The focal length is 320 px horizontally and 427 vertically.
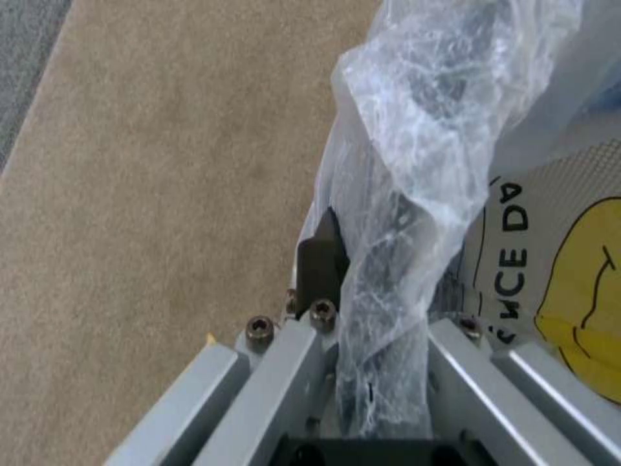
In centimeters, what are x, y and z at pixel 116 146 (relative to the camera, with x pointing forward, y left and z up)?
(45.2, 28.0, 9.6)

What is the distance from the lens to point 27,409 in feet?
1.32

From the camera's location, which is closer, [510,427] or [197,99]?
[510,427]

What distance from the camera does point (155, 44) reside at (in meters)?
0.47

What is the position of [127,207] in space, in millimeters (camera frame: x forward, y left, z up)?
(442, 258, 30)

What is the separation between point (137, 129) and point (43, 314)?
0.23 meters

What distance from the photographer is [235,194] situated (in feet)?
1.47

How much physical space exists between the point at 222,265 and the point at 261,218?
0.241ft

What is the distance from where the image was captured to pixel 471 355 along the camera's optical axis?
0.08 meters

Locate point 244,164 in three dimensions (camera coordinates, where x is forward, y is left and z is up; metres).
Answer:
(0.451, 0.094, 0.076)

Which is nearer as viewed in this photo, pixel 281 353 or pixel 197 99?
pixel 281 353

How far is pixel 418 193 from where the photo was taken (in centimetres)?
8.3

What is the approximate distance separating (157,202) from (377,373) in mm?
431

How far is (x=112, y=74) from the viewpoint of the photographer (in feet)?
1.52

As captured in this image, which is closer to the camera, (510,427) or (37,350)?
(510,427)

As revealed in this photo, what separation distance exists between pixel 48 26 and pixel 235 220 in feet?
1.25

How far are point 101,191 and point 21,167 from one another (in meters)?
0.12

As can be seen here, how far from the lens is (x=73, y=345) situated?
41.5cm

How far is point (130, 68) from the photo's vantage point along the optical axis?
1.528 feet

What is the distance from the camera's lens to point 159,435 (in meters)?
0.07

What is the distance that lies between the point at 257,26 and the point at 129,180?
257 mm
